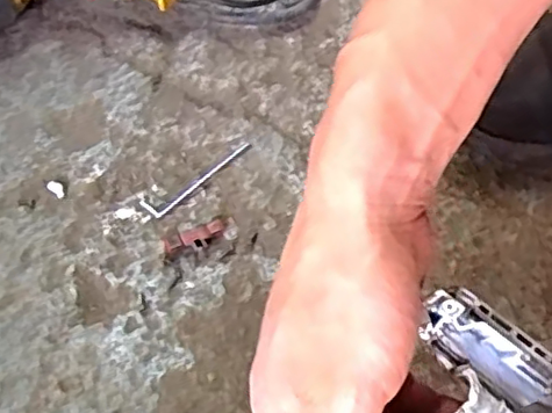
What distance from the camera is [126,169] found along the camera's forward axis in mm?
468

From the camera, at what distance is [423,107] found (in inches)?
10.23

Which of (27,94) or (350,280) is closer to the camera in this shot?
(350,280)

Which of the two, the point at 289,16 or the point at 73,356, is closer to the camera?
the point at 73,356

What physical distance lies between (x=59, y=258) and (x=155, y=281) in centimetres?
6.5

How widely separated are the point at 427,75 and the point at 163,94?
0.285 m

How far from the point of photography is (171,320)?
405mm

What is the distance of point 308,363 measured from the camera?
0.242 meters

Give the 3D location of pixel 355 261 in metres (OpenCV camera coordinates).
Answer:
(0.028, 0.020, 0.242)

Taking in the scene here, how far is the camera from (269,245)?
432mm

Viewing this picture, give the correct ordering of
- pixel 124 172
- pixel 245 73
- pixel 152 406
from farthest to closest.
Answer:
1. pixel 245 73
2. pixel 124 172
3. pixel 152 406

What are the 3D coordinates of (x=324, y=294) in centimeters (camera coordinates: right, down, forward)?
(1.7, 3.1, 24.3)

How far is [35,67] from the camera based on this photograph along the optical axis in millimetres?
525

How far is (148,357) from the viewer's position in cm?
39.1

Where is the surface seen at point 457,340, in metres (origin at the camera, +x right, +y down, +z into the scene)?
(0.081, 0.060, 0.304)

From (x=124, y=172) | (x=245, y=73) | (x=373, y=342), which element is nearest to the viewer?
(x=373, y=342)

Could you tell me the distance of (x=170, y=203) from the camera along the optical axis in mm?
451

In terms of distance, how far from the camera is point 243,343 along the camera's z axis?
0.393 m

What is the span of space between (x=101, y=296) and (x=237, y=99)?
0.179 m

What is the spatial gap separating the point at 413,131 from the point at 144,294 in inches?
8.66

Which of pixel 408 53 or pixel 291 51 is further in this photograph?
pixel 291 51

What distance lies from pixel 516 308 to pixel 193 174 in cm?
22.4
